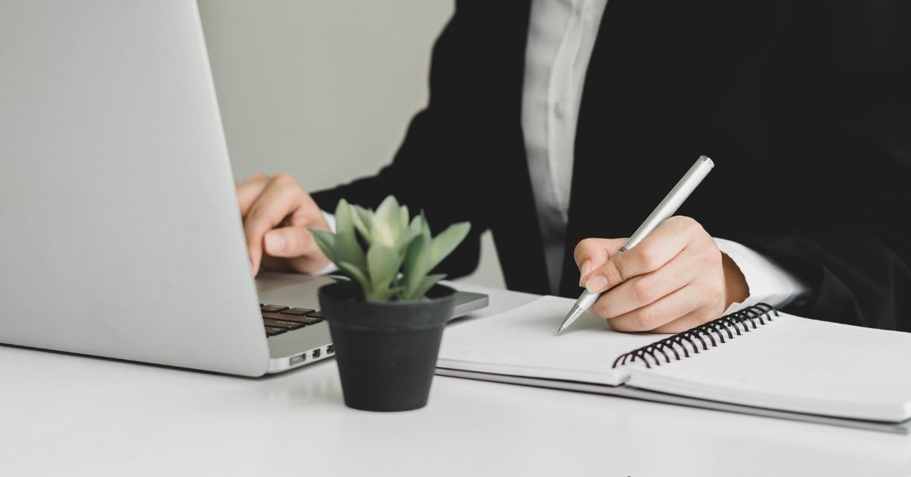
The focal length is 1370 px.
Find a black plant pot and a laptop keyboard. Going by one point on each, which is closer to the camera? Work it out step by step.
Black plant pot: pixel (386, 345), depth ≈ 71.2 cm
Laptop keyboard: pixel (287, 318), depth ≈ 89.0 cm
Comparison: 71.2 < 89.0
Closer: black plant pot
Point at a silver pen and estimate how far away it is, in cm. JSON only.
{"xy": [647, 227], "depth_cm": 88.1}
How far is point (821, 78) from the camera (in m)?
1.126
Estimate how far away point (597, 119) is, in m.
1.264
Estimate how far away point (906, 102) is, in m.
1.068
